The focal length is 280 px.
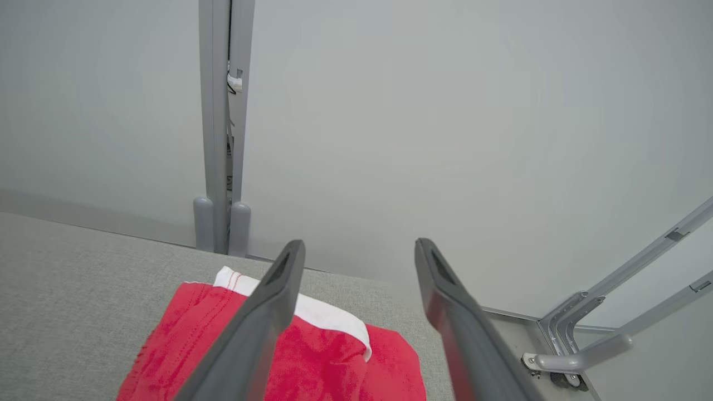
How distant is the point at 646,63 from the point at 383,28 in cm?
41.6

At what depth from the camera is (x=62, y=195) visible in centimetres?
52.1

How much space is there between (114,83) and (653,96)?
0.864m

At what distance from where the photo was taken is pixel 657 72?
0.404 metres

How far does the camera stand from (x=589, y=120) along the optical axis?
1.485 ft

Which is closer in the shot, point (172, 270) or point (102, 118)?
point (172, 270)

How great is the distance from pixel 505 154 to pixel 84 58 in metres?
0.690

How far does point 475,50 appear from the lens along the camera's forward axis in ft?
1.294

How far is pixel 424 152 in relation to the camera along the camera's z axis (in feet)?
1.593

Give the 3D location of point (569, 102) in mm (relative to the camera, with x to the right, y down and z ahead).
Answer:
(353, -159, 437)

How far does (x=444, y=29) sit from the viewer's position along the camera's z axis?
37.8cm

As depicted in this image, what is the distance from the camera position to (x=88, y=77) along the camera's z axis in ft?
1.312

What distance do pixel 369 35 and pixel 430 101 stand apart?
0.449 ft

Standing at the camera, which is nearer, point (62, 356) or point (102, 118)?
point (62, 356)

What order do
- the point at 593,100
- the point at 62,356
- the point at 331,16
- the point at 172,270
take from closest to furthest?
the point at 62,356 < the point at 172,270 < the point at 331,16 < the point at 593,100

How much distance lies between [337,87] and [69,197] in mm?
578

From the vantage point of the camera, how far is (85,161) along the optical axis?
0.489m

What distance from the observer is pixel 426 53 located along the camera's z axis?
39.6 cm

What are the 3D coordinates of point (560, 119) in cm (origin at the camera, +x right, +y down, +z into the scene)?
(35.0, -13.5, 45.4)

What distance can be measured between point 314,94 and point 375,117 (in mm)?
104

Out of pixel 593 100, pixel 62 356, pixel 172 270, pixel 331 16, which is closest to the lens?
pixel 62 356

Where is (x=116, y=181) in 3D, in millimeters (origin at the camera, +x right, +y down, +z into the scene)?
(-457, -33, 514)

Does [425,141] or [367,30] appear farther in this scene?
[425,141]
